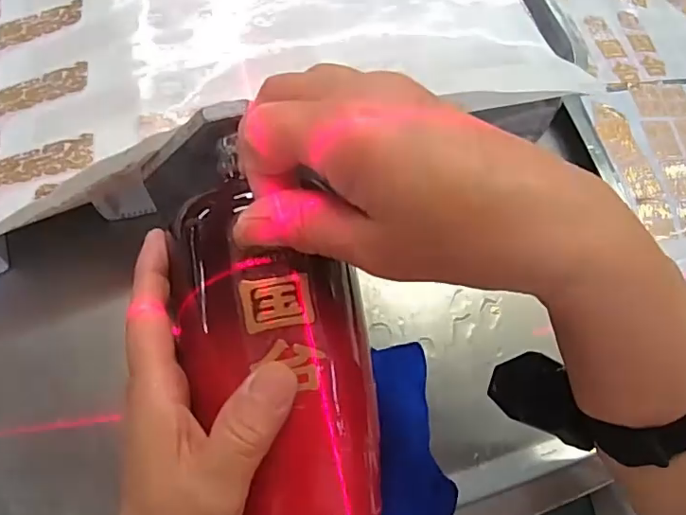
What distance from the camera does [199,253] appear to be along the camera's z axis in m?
0.25

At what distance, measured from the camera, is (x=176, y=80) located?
349 mm

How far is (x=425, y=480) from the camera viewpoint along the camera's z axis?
11.93 inches

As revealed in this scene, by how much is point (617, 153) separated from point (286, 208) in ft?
1.09

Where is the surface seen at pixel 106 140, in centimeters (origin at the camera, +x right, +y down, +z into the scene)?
(-13.9, -7.1, 32.5)

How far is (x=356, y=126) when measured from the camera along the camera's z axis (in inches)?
6.97

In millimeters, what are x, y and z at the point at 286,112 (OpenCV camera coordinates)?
(-18, -49, 191)

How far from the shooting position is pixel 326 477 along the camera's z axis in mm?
236

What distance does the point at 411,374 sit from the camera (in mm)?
336

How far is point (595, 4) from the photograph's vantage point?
0.48 meters

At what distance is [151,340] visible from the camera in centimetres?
23.1

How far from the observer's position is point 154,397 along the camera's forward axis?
0.721 feet

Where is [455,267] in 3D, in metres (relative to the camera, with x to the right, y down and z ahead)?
(0.036, 0.003, 0.184)

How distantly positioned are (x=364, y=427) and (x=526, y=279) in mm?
112
